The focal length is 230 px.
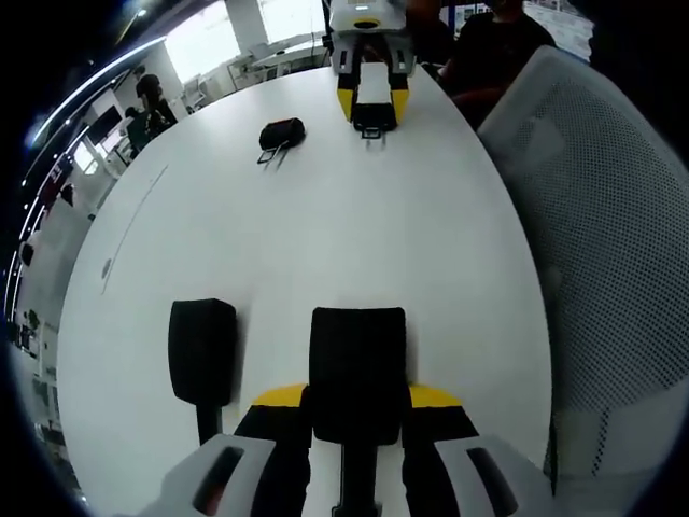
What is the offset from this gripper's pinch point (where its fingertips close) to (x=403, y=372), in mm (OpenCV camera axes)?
(20, -12, -17)

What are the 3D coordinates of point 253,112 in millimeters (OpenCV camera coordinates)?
(-179, -287, 306)

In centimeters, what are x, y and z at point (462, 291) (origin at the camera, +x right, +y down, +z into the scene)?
(7.4, 1.3, 14.2)

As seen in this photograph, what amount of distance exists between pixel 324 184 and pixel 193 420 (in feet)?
0.757

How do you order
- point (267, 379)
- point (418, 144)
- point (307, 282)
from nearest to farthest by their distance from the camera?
point (267, 379) < point (307, 282) < point (418, 144)

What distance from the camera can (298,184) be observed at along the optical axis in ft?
0.650

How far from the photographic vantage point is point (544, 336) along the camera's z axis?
12.0 centimetres

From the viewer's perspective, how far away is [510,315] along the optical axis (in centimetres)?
13.1

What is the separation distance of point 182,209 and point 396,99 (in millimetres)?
289

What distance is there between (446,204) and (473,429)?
0.165m

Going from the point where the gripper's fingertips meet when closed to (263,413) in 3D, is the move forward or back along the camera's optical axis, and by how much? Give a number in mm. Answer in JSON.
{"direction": "back", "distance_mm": 46}

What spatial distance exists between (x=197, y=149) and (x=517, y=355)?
0.491 meters

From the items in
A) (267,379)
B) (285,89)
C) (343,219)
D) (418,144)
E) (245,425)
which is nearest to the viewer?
(245,425)

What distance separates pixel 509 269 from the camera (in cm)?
14.4

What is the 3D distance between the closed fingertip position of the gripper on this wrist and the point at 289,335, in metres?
0.055

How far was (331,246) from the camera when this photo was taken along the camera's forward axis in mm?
166

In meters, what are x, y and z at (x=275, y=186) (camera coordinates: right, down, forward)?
(-0.076, -0.083, 0.201)

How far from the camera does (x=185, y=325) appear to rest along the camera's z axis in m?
0.118

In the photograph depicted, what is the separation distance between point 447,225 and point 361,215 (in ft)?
0.224

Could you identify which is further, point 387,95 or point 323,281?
point 387,95

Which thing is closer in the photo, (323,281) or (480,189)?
(323,281)

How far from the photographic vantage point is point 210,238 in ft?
0.604

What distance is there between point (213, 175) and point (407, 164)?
23.2 cm

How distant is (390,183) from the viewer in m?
0.188

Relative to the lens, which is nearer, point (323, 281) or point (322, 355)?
point (322, 355)

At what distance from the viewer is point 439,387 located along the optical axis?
118 millimetres

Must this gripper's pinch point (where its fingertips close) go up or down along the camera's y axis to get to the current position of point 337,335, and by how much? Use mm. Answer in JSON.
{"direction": "up", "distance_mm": 29}
